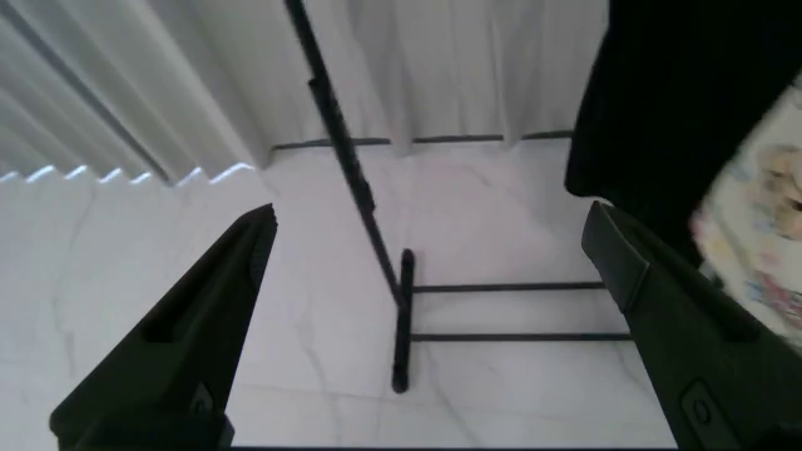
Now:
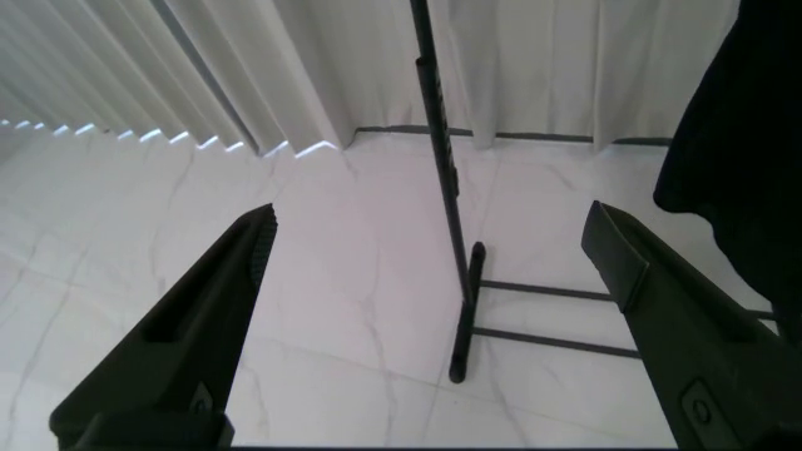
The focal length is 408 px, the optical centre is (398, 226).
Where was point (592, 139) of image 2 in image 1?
[502, 137]
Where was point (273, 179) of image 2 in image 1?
[189, 208]
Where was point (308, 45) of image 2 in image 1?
[209, 66]
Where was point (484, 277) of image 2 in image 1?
[416, 283]
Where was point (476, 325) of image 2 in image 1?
[414, 331]
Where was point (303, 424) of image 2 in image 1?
out of view
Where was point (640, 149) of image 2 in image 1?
[547, 143]
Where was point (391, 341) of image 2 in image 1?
[331, 361]
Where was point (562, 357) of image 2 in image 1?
[497, 351]
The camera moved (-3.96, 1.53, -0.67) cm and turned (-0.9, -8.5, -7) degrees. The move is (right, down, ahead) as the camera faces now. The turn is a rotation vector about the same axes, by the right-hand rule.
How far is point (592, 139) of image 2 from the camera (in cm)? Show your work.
In image 1: (502, 137)
Lens distortion: small
Corrected for the turn = (502, 137) rotated by (0.9, 8.5, 7) degrees = (581, 143)
Disparity in x = 581 - 592 = -11 px
Pixels from centre = 581 - 398 = 183 px
Depth = (focal length × move right - pixels from centre × move ahead) / disparity = (408 × (-3.96) - 183 × (-0.67)) / (-11) = (-1615.68 - (-122.61)) / (-11) = -1493.07 / (-11) = 135.7 cm
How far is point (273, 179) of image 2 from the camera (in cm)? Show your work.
In image 1: (189, 208)
Lens distortion: small
Corrected for the turn = (189, 208) rotated by (0.9, 8.5, 7) degrees = (264, 183)
Disparity in x = 264 - 273 = -9 px, too small to triangulate
Depth by eye ≈ 161.9 cm
